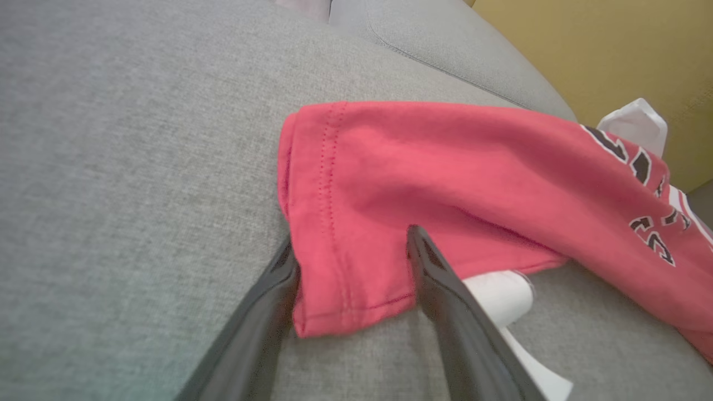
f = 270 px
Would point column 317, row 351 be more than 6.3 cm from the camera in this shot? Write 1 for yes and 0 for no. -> 1
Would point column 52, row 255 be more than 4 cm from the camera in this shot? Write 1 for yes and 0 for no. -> 1
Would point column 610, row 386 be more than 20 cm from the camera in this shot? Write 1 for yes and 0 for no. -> 0
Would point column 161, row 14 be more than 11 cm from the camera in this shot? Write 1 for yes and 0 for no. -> 1
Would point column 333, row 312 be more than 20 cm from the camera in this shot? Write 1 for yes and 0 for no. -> 0
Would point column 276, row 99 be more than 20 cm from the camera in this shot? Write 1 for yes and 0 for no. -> 0
